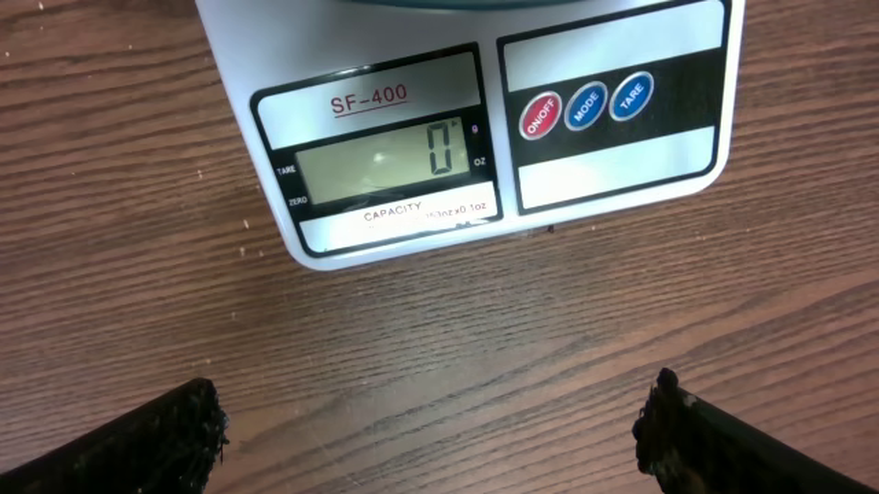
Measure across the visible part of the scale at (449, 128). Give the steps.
Physical size ≈ 15.3 cm
Opposite edges: (243, 135), (729, 135)
Size in the image = 729 − 243 = 486 px
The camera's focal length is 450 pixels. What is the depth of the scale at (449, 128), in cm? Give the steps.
Distance from the camera = focal length × physical size / size in the image = 450 × 15.3 / 486 = 14.2 cm
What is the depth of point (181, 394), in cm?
8.4
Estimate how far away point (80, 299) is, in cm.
16.8
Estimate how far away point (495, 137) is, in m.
0.139
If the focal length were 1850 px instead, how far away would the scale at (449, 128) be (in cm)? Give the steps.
Distance from the camera = focal length × physical size / size in the image = 1850 × 15.3 / 486 = 58.2 cm
